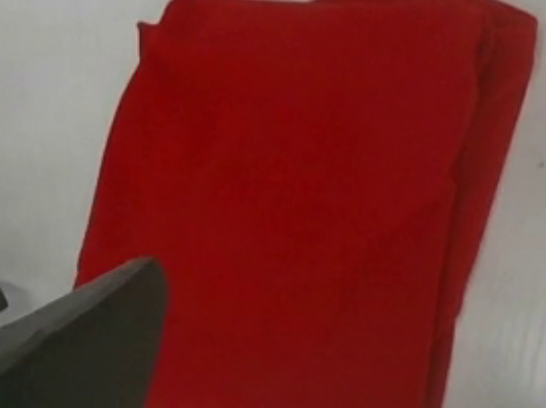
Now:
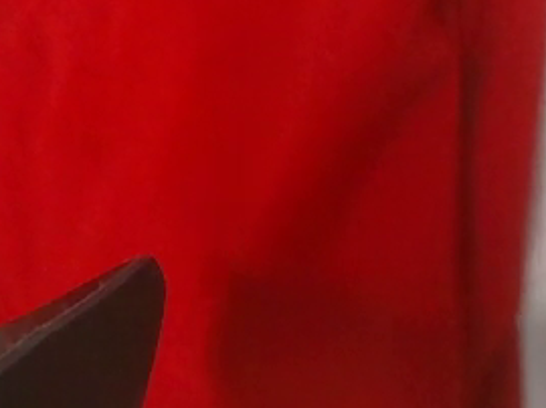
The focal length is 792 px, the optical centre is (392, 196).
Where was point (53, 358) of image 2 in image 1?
on the gripper
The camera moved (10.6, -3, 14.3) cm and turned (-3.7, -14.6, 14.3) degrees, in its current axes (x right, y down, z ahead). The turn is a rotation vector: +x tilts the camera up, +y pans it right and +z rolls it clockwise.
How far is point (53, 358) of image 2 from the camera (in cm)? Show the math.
In image 1: it moves with the camera, so can't triangulate
Depth ≈ 10.3 cm
